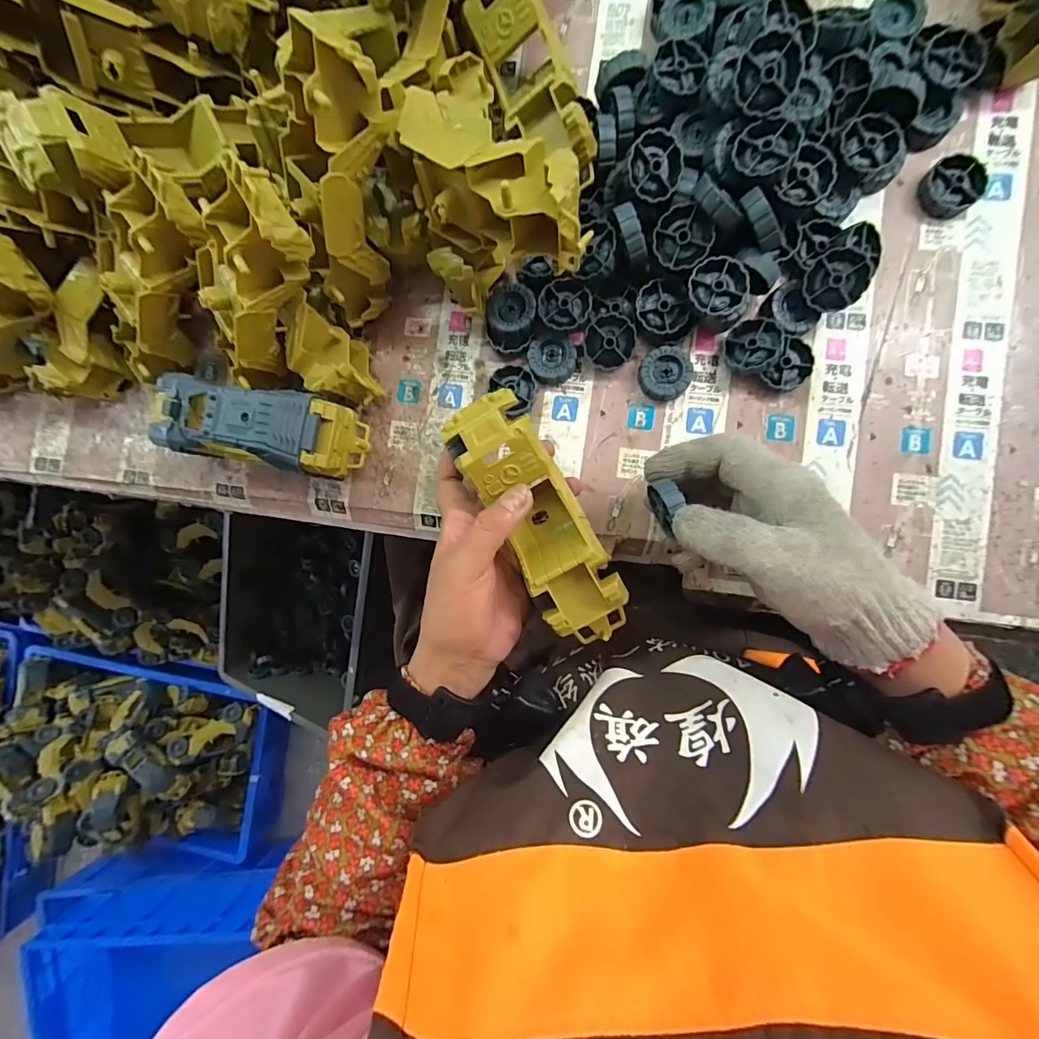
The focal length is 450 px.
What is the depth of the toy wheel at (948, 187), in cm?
32.4
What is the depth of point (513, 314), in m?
0.338
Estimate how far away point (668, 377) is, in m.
0.333
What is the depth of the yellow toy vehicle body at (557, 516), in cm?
29.2
